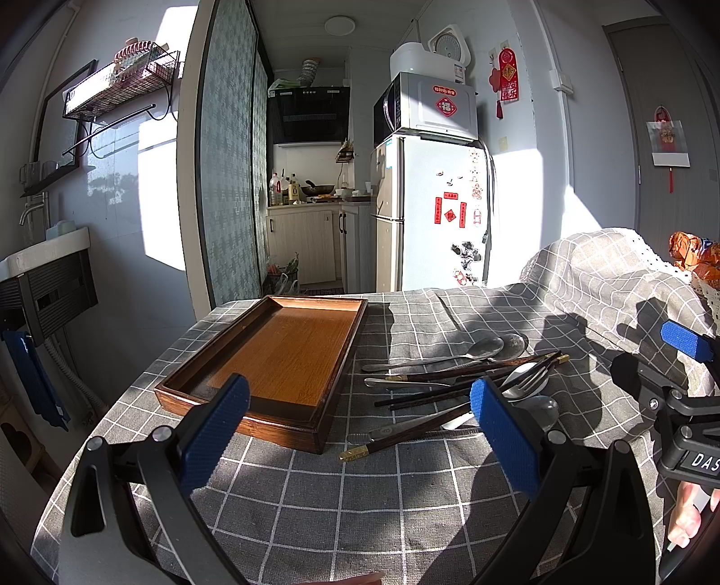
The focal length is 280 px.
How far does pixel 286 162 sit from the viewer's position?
2.317 m

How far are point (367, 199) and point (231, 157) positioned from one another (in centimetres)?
72.1

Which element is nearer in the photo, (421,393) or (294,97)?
(421,393)

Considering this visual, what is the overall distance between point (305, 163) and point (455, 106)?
1.852 meters

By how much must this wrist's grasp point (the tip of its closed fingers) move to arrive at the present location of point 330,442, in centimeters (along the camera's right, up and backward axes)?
(-2.1, -8.3, -7.3)

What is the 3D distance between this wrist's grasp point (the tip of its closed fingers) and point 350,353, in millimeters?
178

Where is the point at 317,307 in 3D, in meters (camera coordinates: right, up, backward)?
(-0.064, -0.015, -0.441)

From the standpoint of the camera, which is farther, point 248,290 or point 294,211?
point 294,211

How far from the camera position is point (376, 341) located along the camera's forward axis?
0.361 meters

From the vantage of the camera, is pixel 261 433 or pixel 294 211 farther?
pixel 294 211

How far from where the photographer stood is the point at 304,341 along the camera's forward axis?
1.132 ft

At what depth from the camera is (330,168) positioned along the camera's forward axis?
2.387 metres

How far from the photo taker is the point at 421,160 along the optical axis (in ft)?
2.822

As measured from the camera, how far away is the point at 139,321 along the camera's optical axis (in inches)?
25.92

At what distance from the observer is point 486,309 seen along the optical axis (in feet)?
1.477

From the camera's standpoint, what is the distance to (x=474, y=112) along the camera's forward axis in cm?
81.0

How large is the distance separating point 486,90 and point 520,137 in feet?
1.028

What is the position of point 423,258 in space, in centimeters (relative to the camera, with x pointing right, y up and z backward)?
(23.9, 14.2, -98.4)

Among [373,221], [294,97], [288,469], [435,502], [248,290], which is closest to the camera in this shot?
[435,502]

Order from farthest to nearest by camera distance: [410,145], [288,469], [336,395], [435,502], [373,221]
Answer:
[373,221]
[410,145]
[336,395]
[288,469]
[435,502]

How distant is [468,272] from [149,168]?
3.761 feet

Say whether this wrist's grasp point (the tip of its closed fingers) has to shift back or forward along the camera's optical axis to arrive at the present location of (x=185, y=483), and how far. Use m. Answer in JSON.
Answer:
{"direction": "back", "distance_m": 0.079}

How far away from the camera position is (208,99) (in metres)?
0.737

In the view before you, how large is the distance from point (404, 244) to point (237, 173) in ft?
3.236

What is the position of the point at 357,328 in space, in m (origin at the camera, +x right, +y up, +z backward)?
(0.001, -0.039, -0.349)

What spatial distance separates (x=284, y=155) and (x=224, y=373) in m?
2.527

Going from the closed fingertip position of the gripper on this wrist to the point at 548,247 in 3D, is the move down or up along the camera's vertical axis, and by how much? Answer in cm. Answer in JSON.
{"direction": "up", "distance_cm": 14.8}
